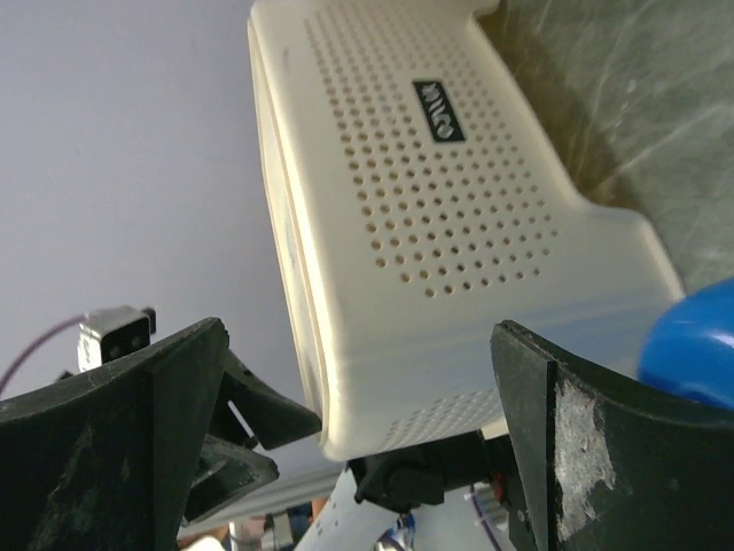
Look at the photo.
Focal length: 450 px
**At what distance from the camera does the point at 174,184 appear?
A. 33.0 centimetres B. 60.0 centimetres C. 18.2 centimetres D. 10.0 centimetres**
B. 60.0 centimetres

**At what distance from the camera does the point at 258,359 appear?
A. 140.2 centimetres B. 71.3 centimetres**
B. 71.3 centimetres

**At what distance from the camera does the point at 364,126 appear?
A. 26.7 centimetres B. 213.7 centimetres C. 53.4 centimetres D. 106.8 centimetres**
A. 26.7 centimetres

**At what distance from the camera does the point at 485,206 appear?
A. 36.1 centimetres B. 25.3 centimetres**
B. 25.3 centimetres

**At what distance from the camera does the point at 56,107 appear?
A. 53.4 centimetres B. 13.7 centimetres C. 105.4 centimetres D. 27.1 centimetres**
A. 53.4 centimetres

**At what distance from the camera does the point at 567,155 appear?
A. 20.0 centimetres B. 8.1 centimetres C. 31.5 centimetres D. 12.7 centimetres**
C. 31.5 centimetres

